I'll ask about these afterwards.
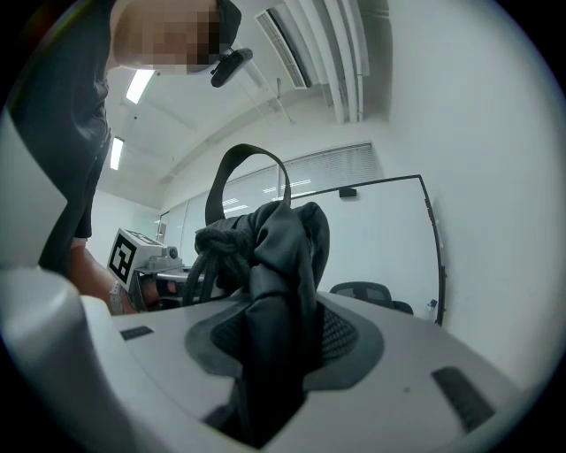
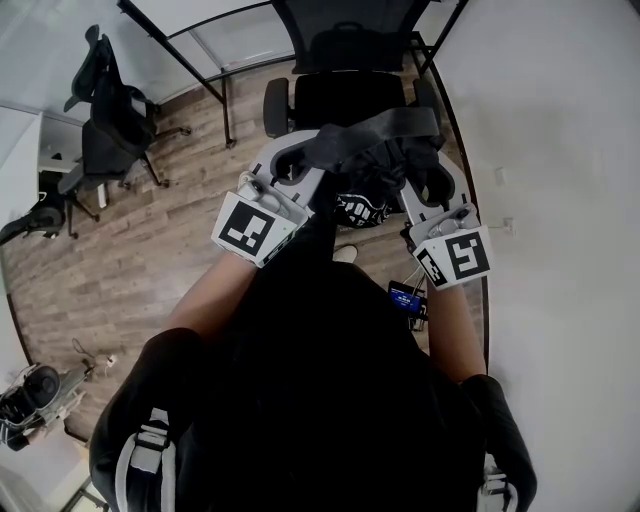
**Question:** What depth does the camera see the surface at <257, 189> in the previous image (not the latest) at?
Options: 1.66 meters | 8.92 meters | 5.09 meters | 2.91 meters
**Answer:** 1.66 meters

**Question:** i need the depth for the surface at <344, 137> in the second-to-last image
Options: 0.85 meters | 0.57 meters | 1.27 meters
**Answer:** 1.27 meters

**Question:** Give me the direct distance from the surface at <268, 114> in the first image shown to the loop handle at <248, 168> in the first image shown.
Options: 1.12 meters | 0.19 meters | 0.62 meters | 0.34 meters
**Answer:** 1.12 meters

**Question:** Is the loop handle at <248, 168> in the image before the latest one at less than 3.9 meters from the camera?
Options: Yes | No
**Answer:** Yes

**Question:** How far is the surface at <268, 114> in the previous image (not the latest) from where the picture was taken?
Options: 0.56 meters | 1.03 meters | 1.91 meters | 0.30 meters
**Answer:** 1.91 meters

